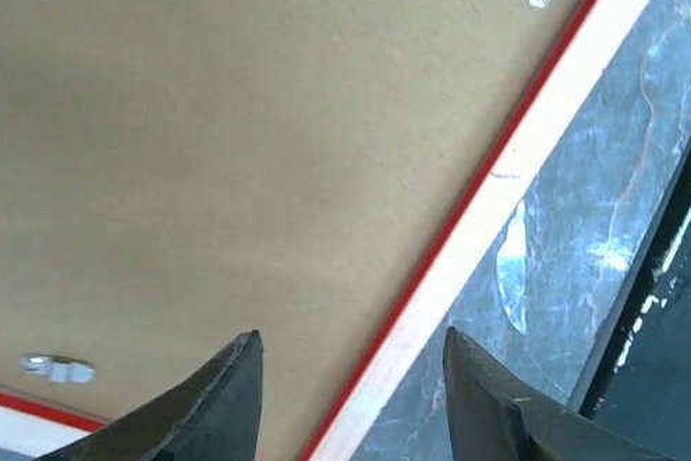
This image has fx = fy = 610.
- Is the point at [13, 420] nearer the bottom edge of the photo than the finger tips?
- yes
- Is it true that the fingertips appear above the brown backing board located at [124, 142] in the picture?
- no
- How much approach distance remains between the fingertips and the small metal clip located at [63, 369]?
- 2.4 centimetres
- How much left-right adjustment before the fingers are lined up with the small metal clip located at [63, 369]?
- 9.9 centimetres to the left
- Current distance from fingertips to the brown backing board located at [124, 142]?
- 9.6 centimetres
